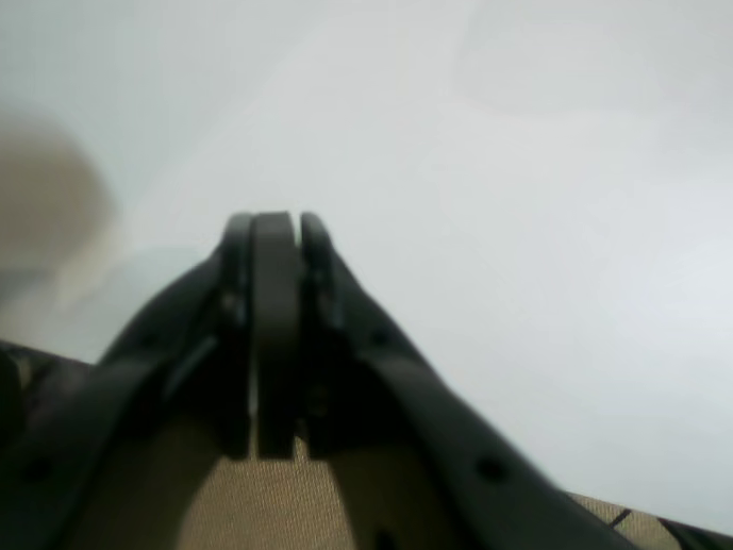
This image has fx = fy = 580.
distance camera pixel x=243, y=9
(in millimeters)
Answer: 161 millimeters.
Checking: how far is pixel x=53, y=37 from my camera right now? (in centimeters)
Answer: 15.8 centimeters.
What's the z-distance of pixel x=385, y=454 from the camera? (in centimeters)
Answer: 7.7 centimeters.
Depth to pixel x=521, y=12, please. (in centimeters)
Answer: 16.6 centimeters.
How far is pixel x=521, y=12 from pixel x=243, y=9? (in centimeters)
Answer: 7.6 centimeters.
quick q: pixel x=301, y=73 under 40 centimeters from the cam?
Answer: Yep.
